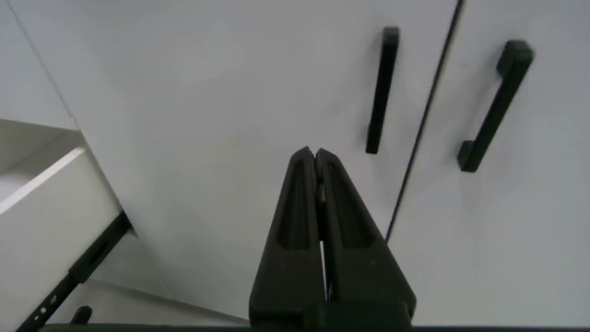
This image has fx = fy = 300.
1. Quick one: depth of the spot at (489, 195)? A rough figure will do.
Around 0.31m.
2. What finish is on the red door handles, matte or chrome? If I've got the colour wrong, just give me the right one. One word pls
Black
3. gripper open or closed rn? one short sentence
The gripper is closed.
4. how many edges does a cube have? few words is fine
12 edges
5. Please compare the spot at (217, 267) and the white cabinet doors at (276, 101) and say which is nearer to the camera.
That's the white cabinet doors at (276, 101).
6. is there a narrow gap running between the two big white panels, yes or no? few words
Yes, a dark narrow gap.
